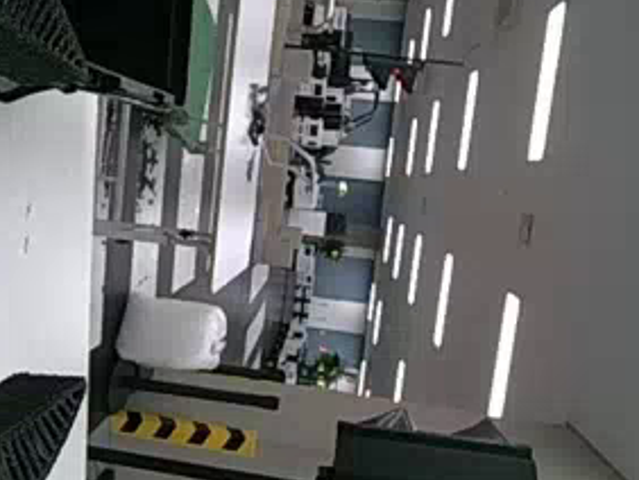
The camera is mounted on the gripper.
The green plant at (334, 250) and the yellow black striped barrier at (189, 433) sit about 9.404 meters from each other.
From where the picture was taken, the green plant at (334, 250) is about 11.791 meters away.
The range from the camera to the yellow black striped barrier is 2.604 meters.
